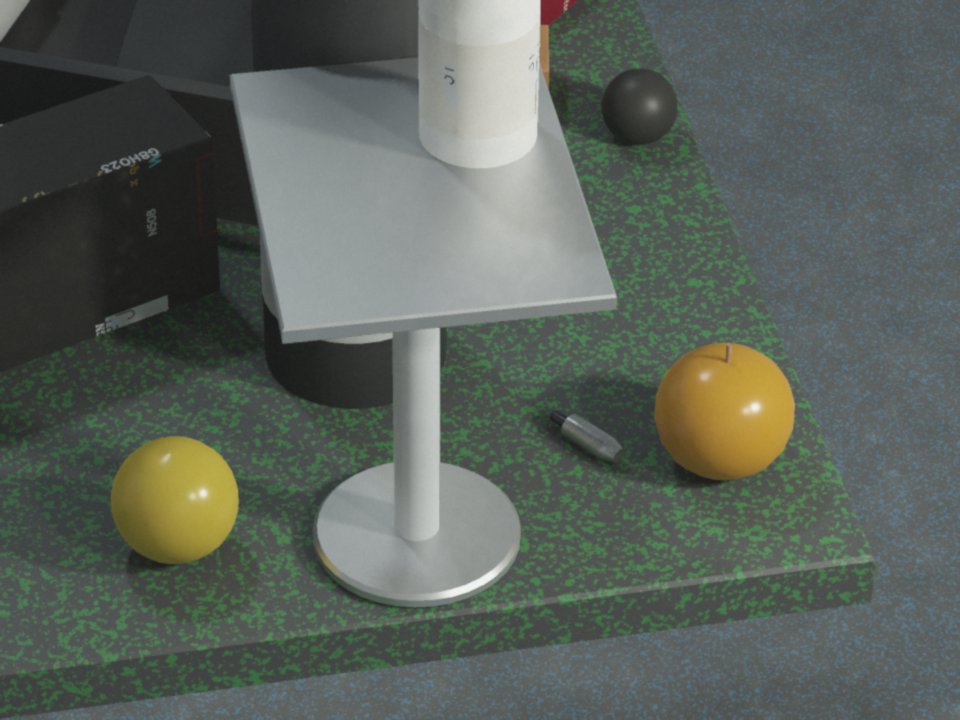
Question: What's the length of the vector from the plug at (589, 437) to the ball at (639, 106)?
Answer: 0.8 ft

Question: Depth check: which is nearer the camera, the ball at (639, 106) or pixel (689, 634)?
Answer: the ball at (639, 106)

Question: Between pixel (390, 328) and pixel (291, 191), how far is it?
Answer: 0.3 ft

